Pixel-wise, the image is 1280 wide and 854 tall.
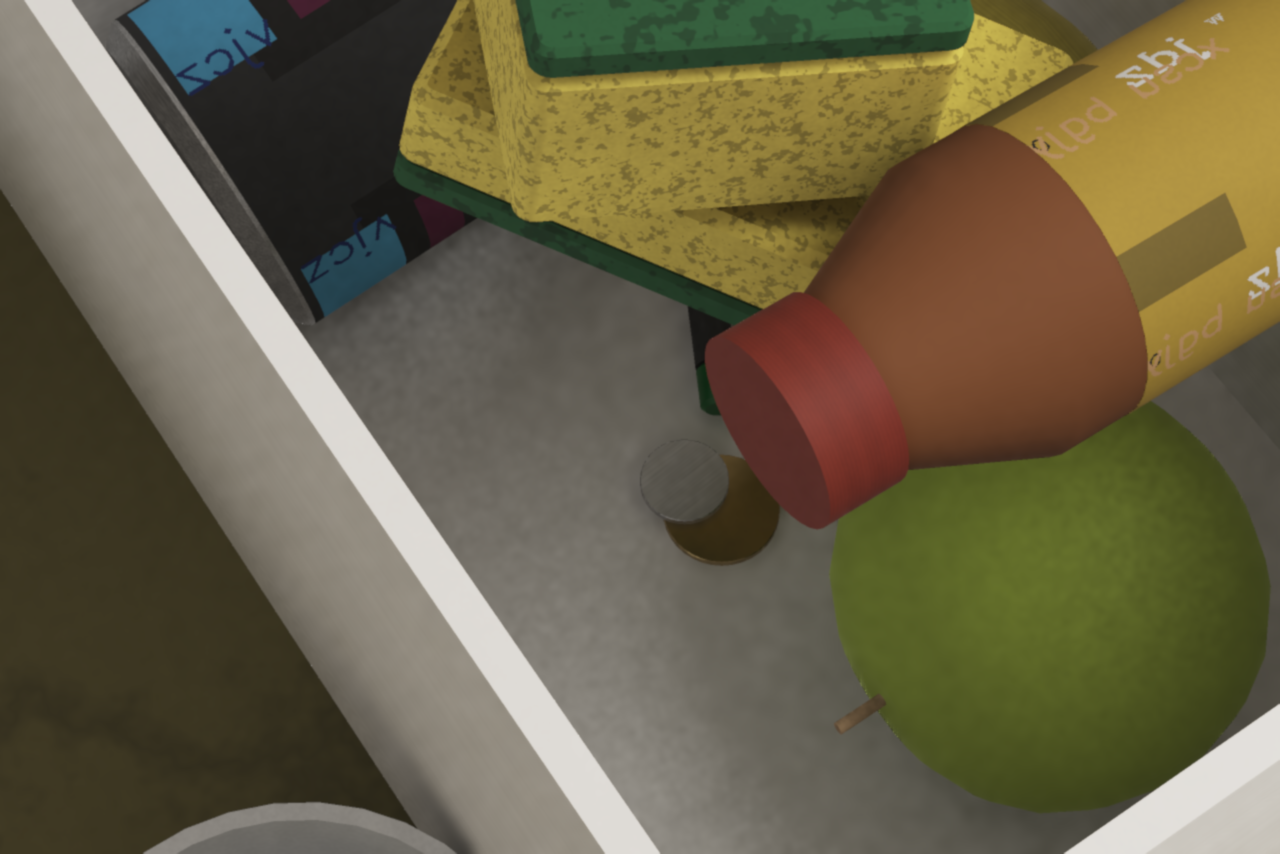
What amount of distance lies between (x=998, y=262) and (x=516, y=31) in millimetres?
73

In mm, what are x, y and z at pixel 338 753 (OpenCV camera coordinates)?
(-61, 66, 508)

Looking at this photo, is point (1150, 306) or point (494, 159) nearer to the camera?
point (1150, 306)

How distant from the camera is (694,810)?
1.637ft

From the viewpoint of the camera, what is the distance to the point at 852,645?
0.47 m

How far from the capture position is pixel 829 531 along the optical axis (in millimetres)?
524

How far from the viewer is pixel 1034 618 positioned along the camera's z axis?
43.3cm

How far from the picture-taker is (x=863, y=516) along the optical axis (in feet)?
1.51

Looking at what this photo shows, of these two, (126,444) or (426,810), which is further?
(126,444)

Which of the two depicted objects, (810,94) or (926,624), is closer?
(810,94)

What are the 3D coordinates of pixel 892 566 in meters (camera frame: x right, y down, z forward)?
(0.045, 0.025, 0.448)

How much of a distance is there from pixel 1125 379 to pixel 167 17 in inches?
9.25

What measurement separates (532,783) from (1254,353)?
0.27 m

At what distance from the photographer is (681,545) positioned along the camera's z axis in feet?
1.71

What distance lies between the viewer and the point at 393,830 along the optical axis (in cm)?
41.5

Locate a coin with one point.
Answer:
(684, 481)

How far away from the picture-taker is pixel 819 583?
0.52 m

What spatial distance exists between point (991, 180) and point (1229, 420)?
0.22m
